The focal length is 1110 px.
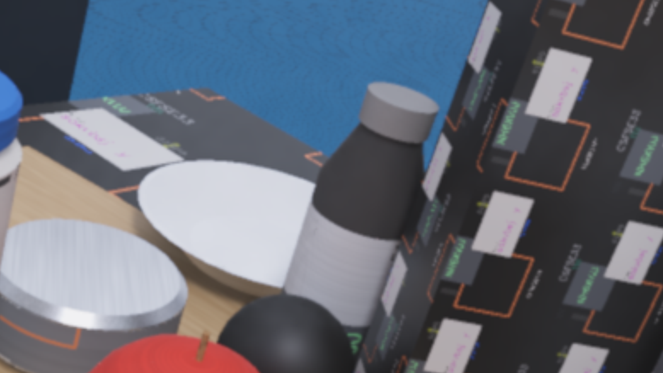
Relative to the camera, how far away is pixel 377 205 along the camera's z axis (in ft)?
1.460

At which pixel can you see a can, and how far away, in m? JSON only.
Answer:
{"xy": [79, 297], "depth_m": 0.427}

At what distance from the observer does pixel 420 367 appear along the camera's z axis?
40.4 centimetres

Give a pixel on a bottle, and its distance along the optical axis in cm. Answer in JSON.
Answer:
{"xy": [362, 208], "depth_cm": 44.6}

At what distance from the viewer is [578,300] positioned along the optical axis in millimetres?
401

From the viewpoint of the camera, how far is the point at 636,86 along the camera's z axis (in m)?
0.369

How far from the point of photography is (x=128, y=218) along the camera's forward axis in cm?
58.0

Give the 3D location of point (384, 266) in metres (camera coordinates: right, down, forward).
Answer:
(0.022, 0.033, 0.458)

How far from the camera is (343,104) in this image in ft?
9.712

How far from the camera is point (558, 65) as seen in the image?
36.2cm

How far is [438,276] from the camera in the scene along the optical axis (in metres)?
0.391

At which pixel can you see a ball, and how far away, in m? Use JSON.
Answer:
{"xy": [295, 356], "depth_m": 0.412}
